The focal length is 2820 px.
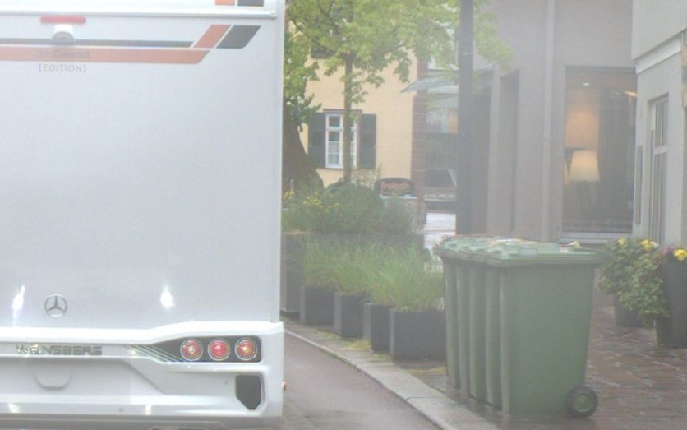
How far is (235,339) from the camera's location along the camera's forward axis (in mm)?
13536

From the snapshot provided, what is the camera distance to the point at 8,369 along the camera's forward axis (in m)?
13.5

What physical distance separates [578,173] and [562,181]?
25 cm

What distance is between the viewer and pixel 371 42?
97.8 ft

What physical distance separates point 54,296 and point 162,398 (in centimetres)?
71

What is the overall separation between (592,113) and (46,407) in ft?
115

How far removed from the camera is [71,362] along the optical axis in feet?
44.3

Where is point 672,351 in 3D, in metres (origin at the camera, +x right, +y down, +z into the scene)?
(2.84, 1.17, 24.61)

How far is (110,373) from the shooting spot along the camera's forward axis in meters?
13.5

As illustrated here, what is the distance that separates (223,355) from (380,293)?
1343cm

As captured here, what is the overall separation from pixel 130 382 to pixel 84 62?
1.55 m

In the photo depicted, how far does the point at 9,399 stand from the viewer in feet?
44.3

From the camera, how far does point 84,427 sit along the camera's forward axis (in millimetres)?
13492

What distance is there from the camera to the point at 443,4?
100ft

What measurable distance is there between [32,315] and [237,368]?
3.37ft

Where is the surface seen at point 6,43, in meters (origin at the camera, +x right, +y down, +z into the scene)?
(-1.63, -0.83, 13.54)

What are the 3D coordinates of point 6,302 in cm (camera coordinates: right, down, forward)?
(-163, 42, 1357)

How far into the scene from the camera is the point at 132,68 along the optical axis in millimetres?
13566
